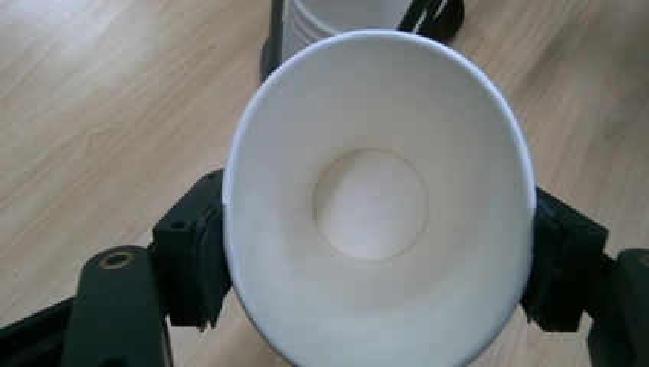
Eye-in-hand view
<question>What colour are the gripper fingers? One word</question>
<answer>Black</answer>
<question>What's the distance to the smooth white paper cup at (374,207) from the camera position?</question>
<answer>0.139 metres</answer>
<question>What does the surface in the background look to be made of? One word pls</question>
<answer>Wood</answer>
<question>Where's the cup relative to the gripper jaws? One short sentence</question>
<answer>The cup is held between the two gripper jaws.</answer>
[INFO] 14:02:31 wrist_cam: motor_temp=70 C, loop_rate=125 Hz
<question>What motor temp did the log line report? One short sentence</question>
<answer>The log reported a motor temp of 70 C.</answer>
